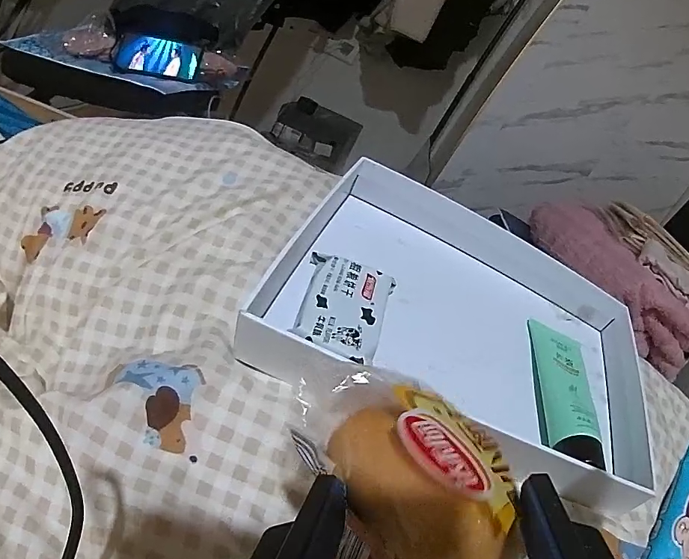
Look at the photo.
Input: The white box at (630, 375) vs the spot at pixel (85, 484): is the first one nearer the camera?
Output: No.
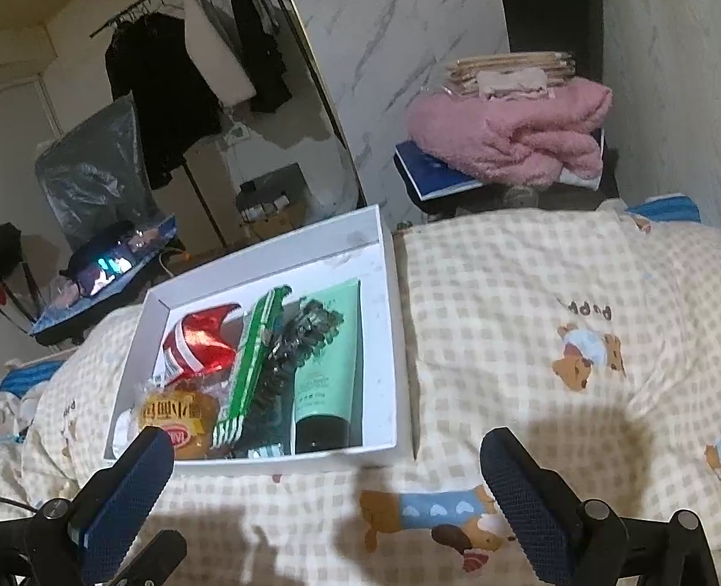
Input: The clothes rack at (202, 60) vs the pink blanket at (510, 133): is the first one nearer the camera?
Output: No.
